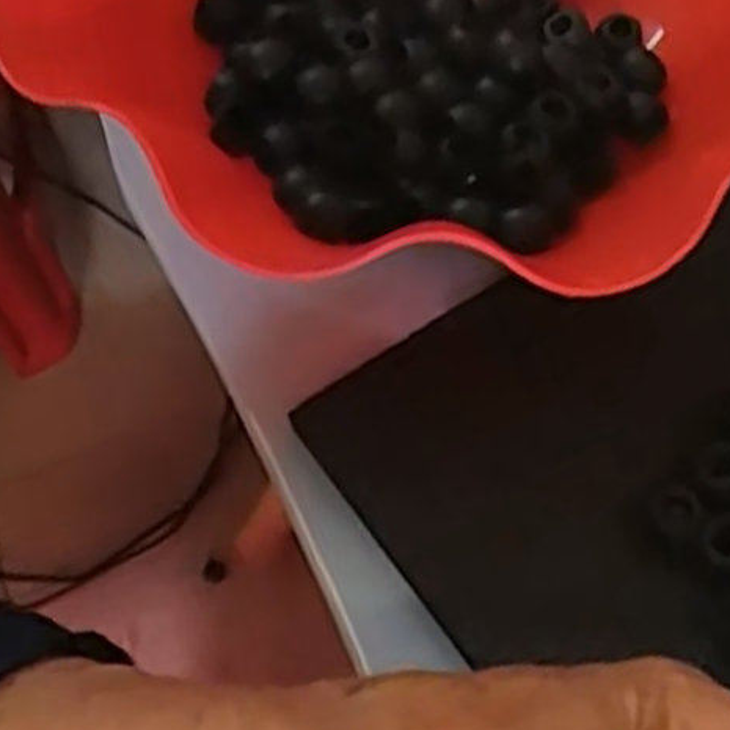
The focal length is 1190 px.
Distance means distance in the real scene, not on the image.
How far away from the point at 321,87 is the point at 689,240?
115mm

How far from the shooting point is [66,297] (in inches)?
43.69

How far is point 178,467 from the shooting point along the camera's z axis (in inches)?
42.12

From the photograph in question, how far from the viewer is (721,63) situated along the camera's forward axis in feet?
1.079

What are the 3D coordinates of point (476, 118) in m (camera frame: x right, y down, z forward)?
(0.030, -0.067, 0.321)

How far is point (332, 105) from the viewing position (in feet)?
1.059

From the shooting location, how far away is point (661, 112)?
13.43 inches

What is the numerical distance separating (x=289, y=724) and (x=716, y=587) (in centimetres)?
11.1

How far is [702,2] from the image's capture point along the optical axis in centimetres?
33.5

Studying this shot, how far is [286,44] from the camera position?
326 mm

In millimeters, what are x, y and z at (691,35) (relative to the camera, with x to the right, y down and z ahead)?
(95, -96, 339)

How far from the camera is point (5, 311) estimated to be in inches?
38.13

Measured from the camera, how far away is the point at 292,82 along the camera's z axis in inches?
12.67

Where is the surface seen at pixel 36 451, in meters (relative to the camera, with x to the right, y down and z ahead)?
(-0.293, 0.077, 1.105)
